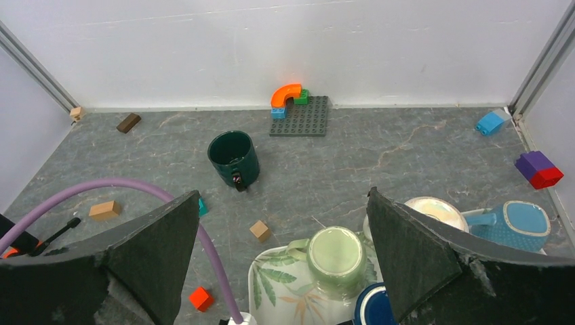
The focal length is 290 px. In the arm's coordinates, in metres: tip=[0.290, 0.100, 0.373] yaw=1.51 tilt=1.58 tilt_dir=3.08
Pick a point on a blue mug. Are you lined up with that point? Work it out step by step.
Blue mug: at (514, 226)
Where the gripper would land, going straight down: below the image
Gap right in the image ≈ 0.254 m
Gap up in the image ≈ 0.089 m
Image right, in the arm's axes = (cos(yaw), sin(yaw)) = (cos(1.51), sin(1.51)) = (0.061, 0.998)
Image up, in the arm's axes = (-sin(yaw), cos(yaw)) = (-0.998, 0.061)
Move = gap right × image right + gap up × image up = 0.254 × (0.061, 0.998) + 0.089 × (-0.998, 0.061) = (-0.073, 0.259) m
New position = tip + move = (0.290, 0.100) + (-0.073, 0.259) = (0.217, 0.359) m
Length of the move = √((-0.073)² + 0.259²) = 0.269 m
Lined up (within 0.02 m)? 0.269 ≥ 0.02, so no
